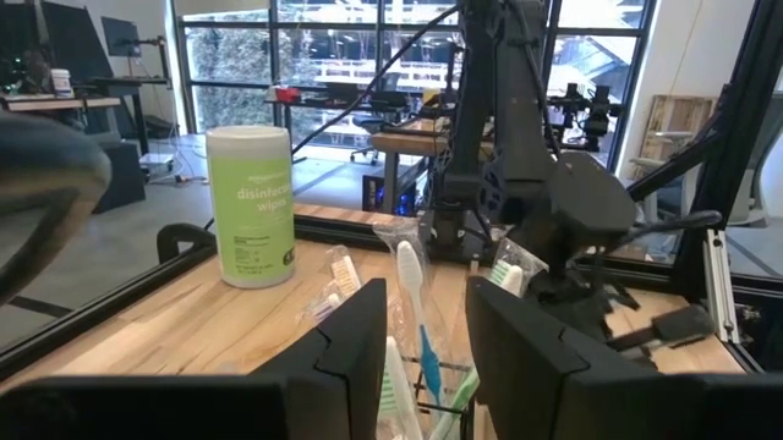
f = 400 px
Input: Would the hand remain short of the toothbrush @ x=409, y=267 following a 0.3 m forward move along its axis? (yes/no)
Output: No
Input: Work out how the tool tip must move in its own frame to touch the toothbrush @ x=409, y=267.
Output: Left by 0.001 m; down by 0.050 m; forward by 0.118 m
